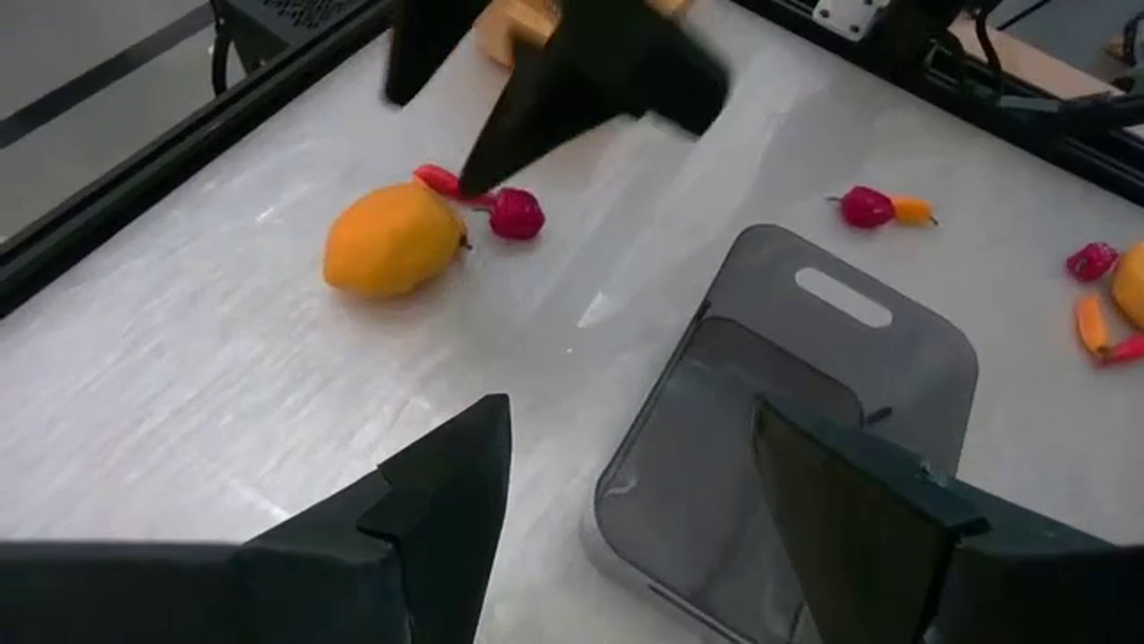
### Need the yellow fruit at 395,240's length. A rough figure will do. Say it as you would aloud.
eight centimetres

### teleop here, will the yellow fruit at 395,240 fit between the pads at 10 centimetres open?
yes

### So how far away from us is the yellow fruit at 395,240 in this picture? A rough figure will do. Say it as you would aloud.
thirty-one centimetres

